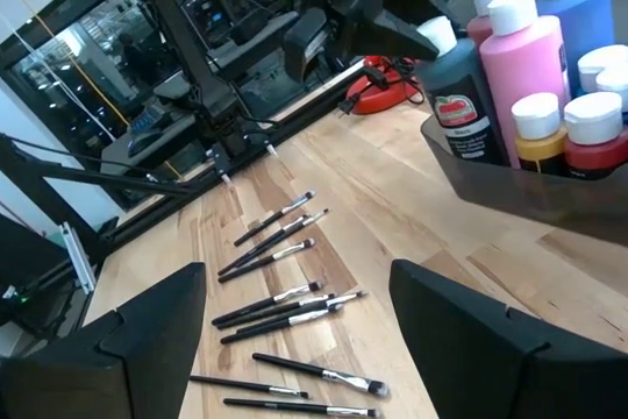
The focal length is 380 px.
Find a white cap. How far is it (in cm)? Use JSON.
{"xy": [593, 116], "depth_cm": 22.6}
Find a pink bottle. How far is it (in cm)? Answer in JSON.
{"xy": [523, 57], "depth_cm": 26.2}
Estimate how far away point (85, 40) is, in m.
3.352
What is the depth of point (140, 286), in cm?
60.6
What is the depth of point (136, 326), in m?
0.067
